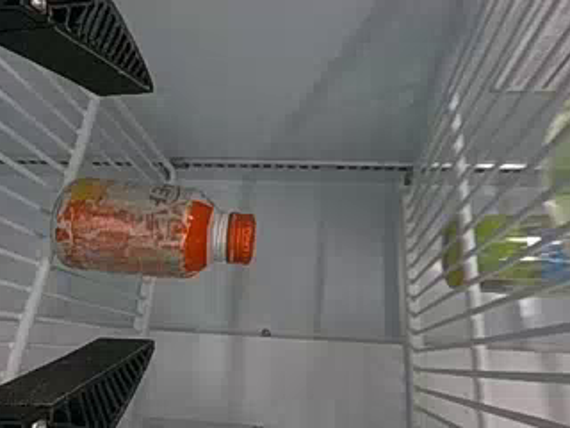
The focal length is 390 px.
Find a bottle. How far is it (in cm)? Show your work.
Pixel: (130, 227)
Opposite edges: (52, 222), (254, 237)
Size in the image = sqrt((254 - 52)**2 + (237 - 222)**2) = 203 px
Physical size ~ 12.9 cm
Distance from the camera = focal length * physical size / size in the image = 390 * 12.9 / 203 = 24.8 cm
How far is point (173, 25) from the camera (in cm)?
26.9
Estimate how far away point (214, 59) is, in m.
0.298
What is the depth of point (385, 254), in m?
0.444
